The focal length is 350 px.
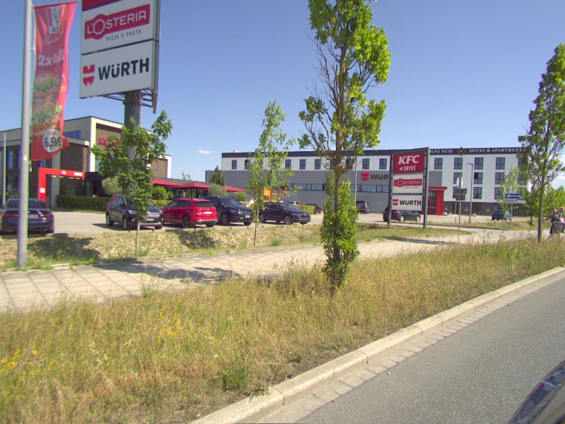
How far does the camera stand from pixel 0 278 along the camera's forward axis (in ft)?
18.5

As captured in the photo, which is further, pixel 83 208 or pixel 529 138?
pixel 83 208

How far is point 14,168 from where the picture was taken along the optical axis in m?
38.0

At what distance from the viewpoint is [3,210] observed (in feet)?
42.6

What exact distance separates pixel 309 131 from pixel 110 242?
11.6m

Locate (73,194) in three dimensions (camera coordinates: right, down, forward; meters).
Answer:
(-21.38, -1.70, 35.12)

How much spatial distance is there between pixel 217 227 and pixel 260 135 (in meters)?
6.00

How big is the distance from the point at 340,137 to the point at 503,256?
693cm

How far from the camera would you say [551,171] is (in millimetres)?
12997

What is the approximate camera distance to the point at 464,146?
7978cm

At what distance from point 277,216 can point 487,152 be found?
72377 mm

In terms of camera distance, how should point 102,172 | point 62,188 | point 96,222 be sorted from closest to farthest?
1. point 102,172
2. point 96,222
3. point 62,188

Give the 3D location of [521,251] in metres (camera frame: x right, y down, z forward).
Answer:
(6.26, 0.99, 9.44)

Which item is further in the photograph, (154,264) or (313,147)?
(154,264)

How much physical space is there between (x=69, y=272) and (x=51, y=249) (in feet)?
25.7

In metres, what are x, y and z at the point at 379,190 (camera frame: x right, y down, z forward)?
(15.79, -3.40, 57.71)

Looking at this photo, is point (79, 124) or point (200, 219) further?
point (79, 124)

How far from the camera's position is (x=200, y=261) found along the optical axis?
307 inches

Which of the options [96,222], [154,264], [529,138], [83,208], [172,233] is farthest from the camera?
[83,208]

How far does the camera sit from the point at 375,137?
550cm

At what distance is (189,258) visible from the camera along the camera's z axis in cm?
816

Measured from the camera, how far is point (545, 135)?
43.2ft

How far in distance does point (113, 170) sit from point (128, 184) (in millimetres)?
631
